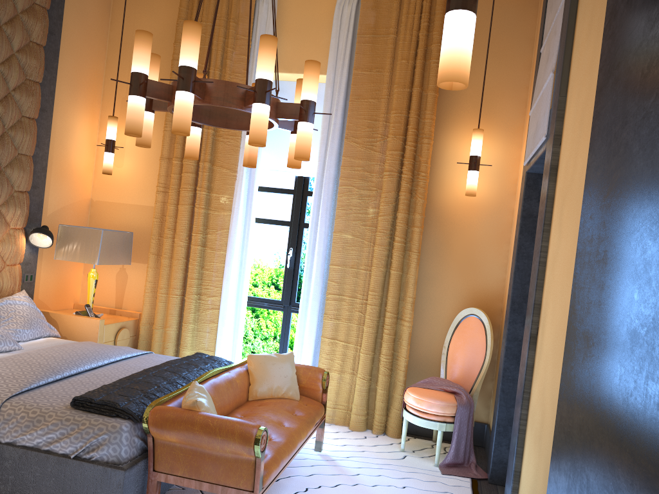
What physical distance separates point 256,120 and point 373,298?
2.29 meters

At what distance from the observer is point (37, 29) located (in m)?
4.45

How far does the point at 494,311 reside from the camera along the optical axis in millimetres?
4717

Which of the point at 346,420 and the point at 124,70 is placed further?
the point at 124,70

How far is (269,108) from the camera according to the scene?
279cm

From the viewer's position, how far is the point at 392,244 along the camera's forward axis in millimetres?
4758

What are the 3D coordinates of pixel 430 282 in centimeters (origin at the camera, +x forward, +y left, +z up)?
(483, -85, -20)

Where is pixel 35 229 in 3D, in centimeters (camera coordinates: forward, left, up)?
(459, 237, 23)

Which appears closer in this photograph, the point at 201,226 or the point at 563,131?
the point at 563,131

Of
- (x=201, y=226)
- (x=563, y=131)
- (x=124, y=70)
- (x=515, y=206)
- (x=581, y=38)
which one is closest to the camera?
(x=581, y=38)

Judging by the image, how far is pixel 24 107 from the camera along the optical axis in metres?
4.44

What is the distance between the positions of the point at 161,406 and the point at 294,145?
5.43ft

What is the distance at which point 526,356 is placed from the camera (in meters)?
2.88

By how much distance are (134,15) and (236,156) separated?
179 cm

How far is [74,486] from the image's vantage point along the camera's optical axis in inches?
108

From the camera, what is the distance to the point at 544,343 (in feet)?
8.68

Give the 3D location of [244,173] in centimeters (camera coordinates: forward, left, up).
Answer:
(503, 75, 75)

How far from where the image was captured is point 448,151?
15.8ft

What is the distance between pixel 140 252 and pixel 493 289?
3.22 metres

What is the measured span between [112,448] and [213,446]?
1.58ft

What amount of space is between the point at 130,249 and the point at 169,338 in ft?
2.89

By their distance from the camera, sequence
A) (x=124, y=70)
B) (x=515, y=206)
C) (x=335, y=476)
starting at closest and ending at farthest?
(x=335, y=476) → (x=515, y=206) → (x=124, y=70)

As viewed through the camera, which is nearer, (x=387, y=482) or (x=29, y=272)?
(x=387, y=482)
